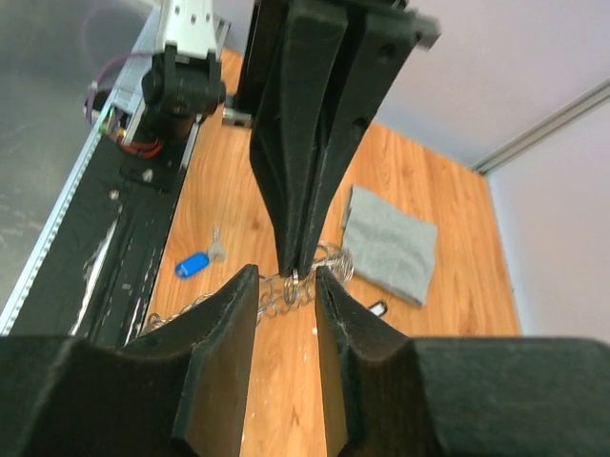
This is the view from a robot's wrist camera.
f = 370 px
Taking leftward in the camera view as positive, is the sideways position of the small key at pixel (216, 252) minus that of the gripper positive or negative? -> positive
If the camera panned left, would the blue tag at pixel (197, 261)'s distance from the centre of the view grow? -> no
